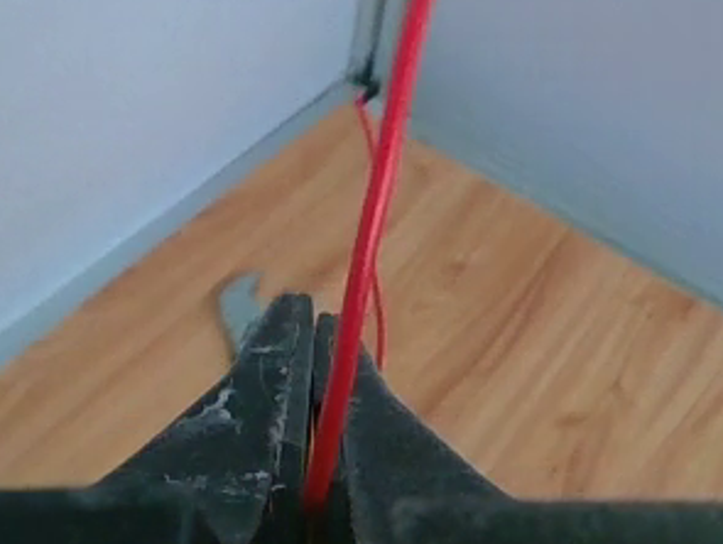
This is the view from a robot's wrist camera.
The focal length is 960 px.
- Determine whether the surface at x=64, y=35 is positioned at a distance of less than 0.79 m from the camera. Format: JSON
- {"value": true}
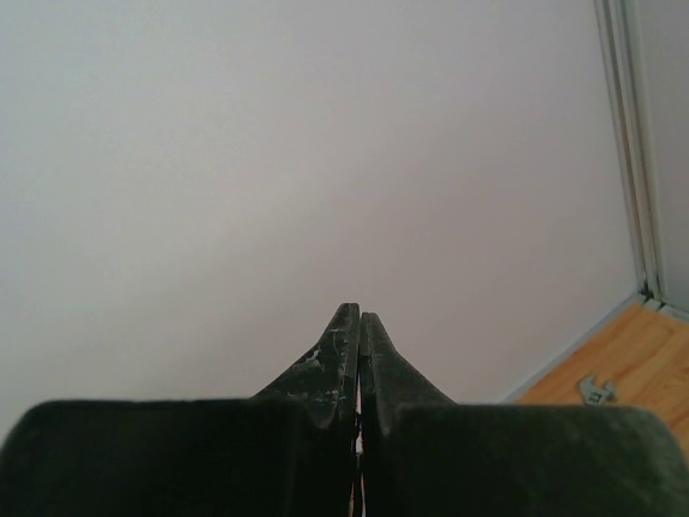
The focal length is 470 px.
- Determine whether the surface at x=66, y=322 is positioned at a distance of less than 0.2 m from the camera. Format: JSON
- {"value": false}
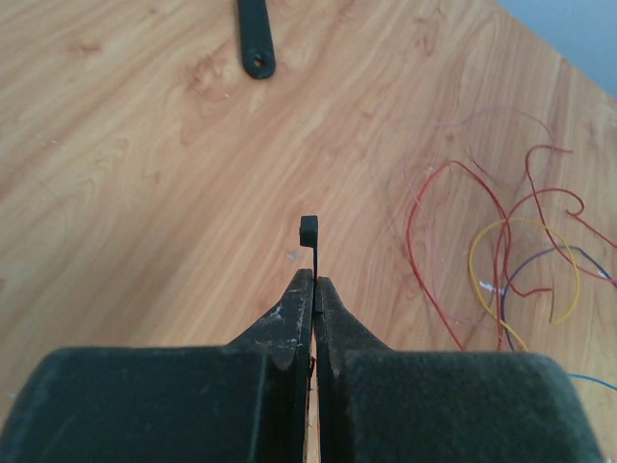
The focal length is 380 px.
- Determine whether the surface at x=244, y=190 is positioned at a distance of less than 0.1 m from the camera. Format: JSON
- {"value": false}
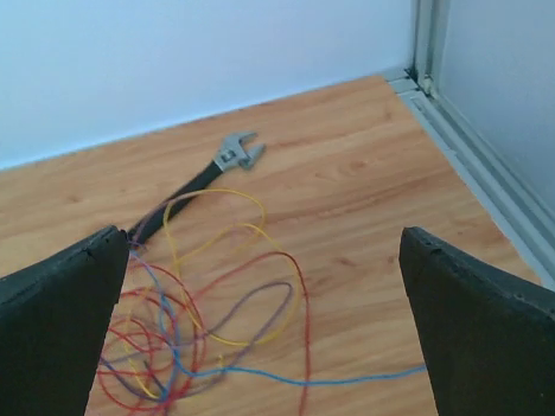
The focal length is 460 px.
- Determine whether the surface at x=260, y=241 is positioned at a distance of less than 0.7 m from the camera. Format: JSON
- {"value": true}
